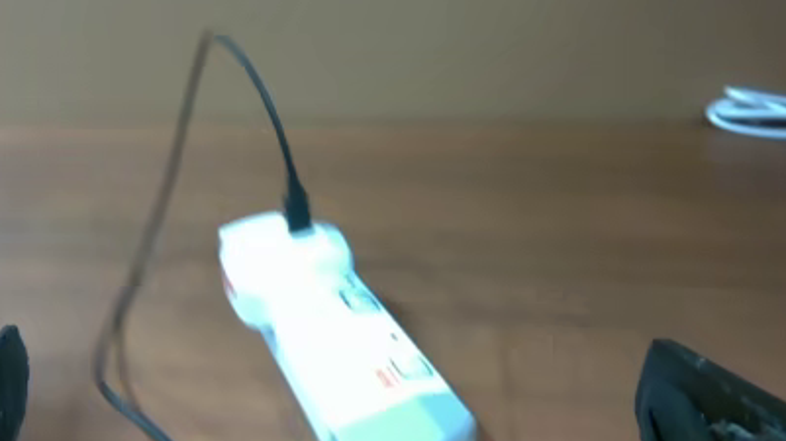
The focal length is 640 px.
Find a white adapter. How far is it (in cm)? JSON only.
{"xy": [389, 414], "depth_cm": 28.7}
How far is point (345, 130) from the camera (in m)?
0.634
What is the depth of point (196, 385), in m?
0.339
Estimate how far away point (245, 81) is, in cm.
64.5
